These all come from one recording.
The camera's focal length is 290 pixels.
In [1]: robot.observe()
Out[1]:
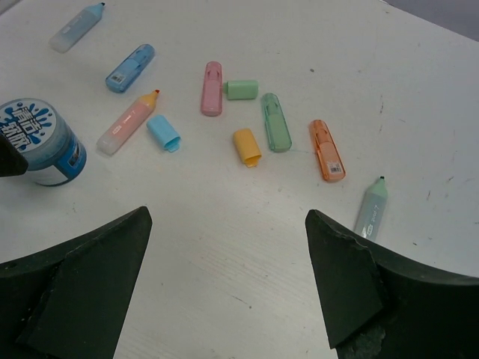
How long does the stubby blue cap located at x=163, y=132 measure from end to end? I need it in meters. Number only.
0.048
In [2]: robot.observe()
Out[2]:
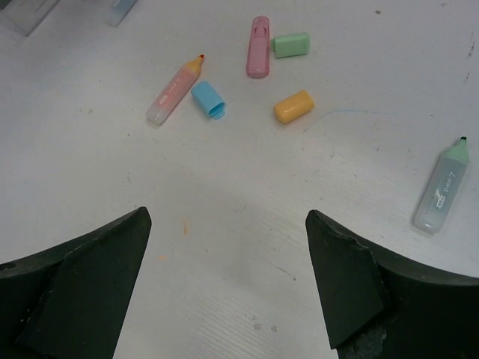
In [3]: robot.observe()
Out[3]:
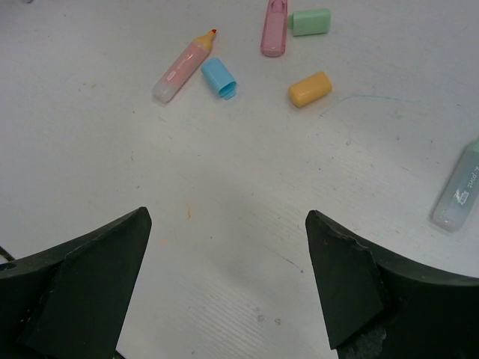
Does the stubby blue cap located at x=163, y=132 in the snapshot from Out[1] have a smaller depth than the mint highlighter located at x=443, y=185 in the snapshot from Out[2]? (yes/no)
no
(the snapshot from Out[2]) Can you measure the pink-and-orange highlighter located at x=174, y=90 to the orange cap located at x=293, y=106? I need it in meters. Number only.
0.140
